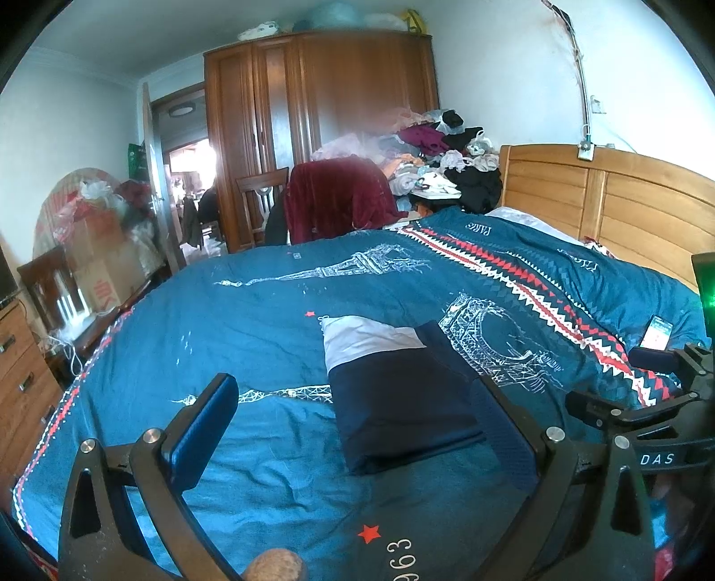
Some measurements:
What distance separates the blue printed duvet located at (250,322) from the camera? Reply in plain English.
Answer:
Close to 0.72 metres.
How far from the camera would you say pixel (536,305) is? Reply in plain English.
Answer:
That's 0.63 metres.
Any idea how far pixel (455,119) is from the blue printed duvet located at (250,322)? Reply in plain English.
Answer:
Roughly 1.97 metres.
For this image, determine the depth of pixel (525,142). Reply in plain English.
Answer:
Approximately 1.18 metres.
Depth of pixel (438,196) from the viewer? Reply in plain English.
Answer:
Roughly 1.54 metres.
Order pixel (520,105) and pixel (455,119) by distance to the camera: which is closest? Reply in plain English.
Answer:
Pixel (520,105) is closest.
